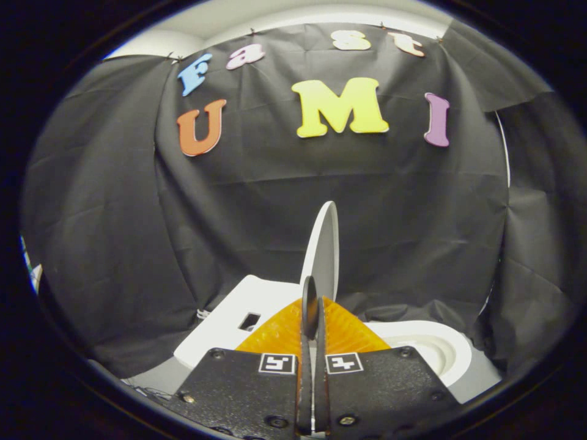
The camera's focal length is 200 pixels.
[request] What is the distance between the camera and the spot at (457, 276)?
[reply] 74.1 cm or so.
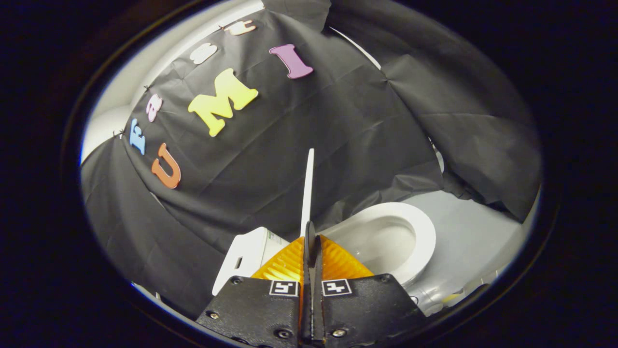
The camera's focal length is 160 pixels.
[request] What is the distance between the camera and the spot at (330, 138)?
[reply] 88.5 cm or so.
